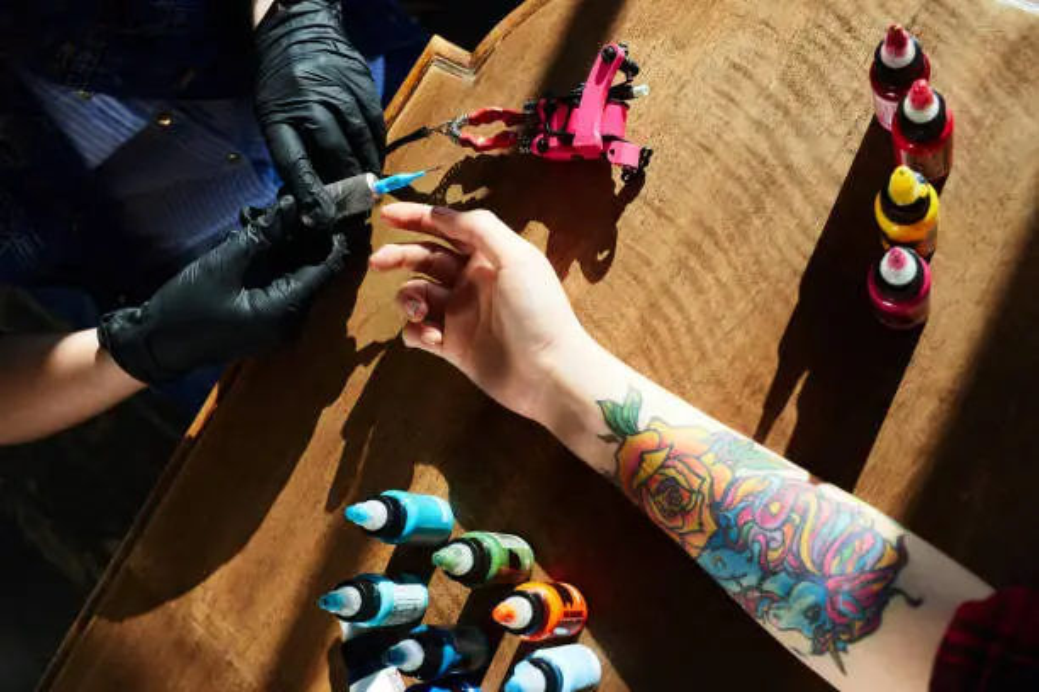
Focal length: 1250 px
the yellow ink bottle at [909, 212] observed depth (cm) = 68.2
the yellow ink bottle at [909, 212] grip opening (cm) = 3.4
the ink bottle with white cap at [376, 601] span across (cm) = 2.9
width of the red ink bottle at [895, 72] (cm) = 3.3
